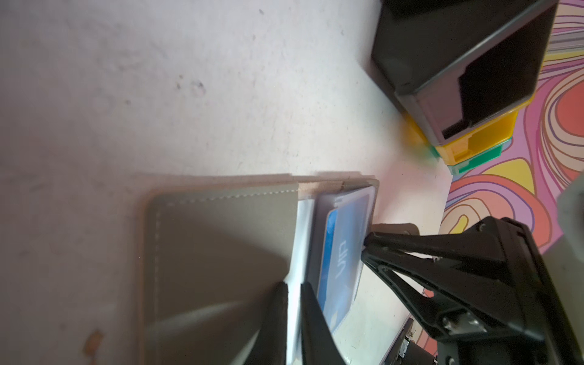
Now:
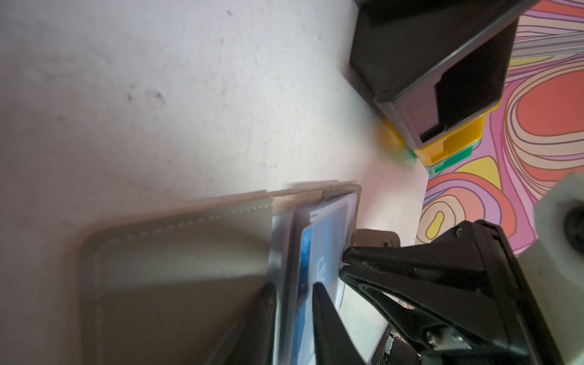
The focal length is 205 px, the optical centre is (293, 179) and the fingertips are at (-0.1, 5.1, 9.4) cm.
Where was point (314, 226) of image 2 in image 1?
[338, 210]
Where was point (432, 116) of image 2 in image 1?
[456, 111]
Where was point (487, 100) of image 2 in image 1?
[518, 94]
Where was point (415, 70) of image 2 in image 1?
[436, 63]
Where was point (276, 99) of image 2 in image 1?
[299, 91]
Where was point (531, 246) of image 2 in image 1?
[556, 243]
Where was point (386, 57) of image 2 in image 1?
[408, 51]
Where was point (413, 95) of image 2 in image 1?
[434, 88]
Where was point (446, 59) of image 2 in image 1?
[470, 51]
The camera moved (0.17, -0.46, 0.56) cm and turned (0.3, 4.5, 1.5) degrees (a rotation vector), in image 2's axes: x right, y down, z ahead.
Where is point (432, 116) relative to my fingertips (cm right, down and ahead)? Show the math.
Same point in image 1: (456, 111)
Lens distortion: small
Corrected for the turn = (456, 111) rotated by (-0.3, -4.5, -1.5) degrees = (429, 112)
Shift in y = 112 - 116 = -4 px, too small to triangulate
Depth by eye: about 14.1 cm
Right of the camera: about 9.6 cm
Down from the camera: about -4.1 cm
From the fingertips = (right, down, depth) - fingertips = (9.6, -4.1, 14.1) - (-0.1, 5.1, 9.4) = (9.7, -9.2, 4.7) cm
Would closing now pinch that exact spot? no
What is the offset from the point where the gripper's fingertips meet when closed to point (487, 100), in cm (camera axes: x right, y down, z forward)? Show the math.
Same point in image 1: (518, 94)
Lens distortion: small
Corrected for the turn = (518, 94) rotated by (-0.3, -4.5, -1.5) degrees = (483, 96)
Shift in x = 483 - 487 = -4 px, too small to triangulate
Depth by eye: about 15.7 cm
Right of the camera: about 14.9 cm
Down from the camera: about -5.7 cm
From the fingertips = (right, down, depth) - fingertips = (14.9, -5.7, 15.7) - (-0.1, 5.1, 9.4) = (15.0, -10.8, 6.3) cm
Would closing now pinch that exact spot? no
